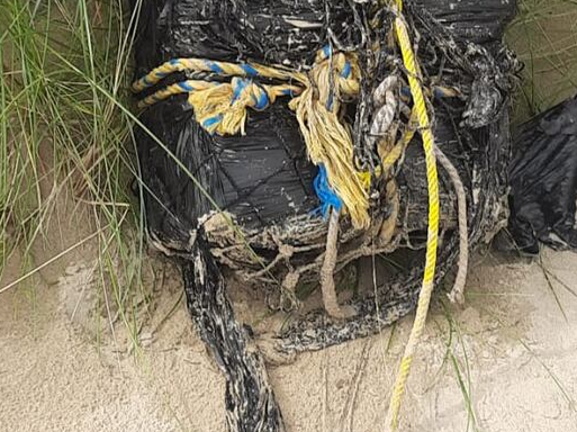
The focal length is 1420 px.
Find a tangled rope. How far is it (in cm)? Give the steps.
Position in the image: (304, 100)
Edge pixels: (165, 60), (369, 174)
Size in the image = √((369 − 165)² + (174 − 60)²) = 234 px
True size ≈ 26.8 cm
Distance from the camera = focal length × true size / size in the image = 1420 × 26.8 / 234 = 162.6 cm
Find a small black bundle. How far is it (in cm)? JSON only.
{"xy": [344, 143], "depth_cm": 161.3}
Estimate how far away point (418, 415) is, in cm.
163.9
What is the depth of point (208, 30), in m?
1.654
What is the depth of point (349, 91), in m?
1.648
